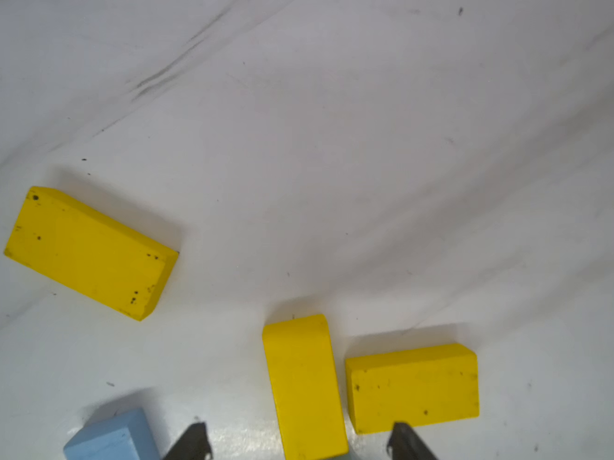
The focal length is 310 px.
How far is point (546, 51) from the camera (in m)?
0.152
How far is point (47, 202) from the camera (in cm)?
12.6
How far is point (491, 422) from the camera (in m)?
0.168
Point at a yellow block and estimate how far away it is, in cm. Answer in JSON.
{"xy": [67, 240], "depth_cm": 12.8}
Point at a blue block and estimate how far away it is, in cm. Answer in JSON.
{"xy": [110, 451], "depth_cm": 13.8}
